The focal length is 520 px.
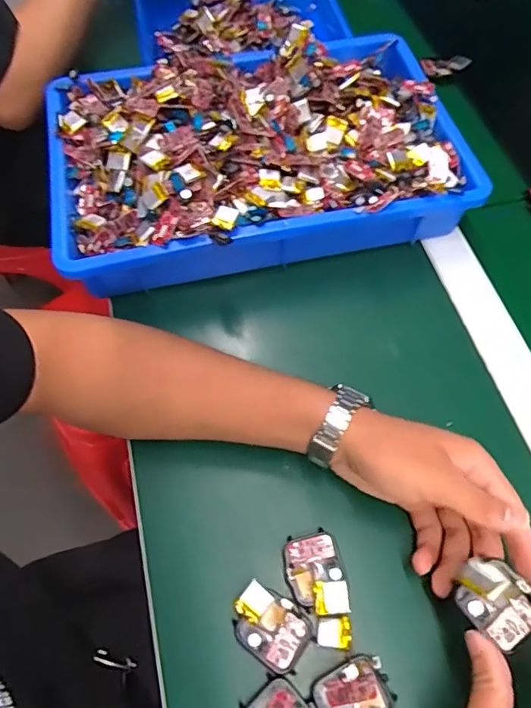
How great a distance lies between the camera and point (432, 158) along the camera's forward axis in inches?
17.93

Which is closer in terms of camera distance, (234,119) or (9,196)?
(234,119)

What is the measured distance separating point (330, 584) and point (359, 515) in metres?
0.057

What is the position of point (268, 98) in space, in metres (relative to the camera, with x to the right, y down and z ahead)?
(0.003, -0.237, 0.479)

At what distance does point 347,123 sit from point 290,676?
446mm

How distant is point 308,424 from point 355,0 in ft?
4.261

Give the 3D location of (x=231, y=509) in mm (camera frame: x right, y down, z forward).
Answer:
(-25, 117, 389)

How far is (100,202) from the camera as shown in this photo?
1.470 ft

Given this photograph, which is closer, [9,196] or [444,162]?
[444,162]

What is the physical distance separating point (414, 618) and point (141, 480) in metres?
0.216

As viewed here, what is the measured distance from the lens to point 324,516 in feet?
1.240

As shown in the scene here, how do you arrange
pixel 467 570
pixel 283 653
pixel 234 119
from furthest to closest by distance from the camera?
pixel 234 119 > pixel 283 653 > pixel 467 570

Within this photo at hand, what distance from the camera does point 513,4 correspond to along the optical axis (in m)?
1.213

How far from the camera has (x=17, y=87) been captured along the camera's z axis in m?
0.570

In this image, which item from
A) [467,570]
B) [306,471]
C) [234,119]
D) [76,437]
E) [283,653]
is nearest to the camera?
[467,570]

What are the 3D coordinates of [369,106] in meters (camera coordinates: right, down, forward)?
(0.096, -0.229, 0.476)

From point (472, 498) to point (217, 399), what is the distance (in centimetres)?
17.2

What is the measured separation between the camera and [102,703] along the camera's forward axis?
0.371 m

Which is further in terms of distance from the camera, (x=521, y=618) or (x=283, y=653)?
(x=283, y=653)

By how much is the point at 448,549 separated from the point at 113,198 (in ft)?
1.242

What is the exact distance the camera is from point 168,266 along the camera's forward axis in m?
0.425

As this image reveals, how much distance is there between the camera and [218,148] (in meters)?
0.437

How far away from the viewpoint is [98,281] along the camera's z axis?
426 mm
